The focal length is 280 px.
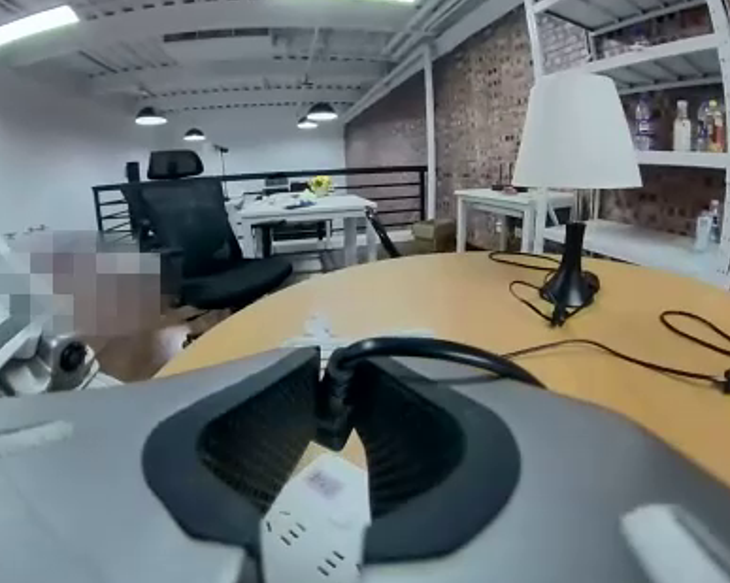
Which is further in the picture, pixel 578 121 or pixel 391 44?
pixel 391 44

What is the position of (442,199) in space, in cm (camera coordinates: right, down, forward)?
(85.5, -97.1, 291.5)

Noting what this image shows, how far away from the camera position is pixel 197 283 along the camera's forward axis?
1097 millimetres

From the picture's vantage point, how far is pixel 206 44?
77.05 inches

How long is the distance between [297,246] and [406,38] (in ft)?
8.427

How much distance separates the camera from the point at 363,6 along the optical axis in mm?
1743

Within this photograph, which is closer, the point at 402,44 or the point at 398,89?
the point at 402,44

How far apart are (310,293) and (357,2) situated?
9.254ft

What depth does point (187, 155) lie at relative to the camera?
125.0 centimetres

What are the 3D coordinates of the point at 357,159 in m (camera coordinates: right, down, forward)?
(-0.114, -2.227, 4.454)

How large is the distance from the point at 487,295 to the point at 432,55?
3.168 meters

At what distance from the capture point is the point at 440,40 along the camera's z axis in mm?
2158

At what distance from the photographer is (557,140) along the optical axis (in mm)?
309

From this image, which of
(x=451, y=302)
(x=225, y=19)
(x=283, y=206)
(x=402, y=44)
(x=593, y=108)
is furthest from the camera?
(x=402, y=44)

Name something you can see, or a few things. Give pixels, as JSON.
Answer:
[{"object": "strip", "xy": [310, 525]}]

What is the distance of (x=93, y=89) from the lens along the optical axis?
2411mm

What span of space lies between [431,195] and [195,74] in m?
3.632

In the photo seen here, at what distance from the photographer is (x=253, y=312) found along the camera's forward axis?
455 millimetres
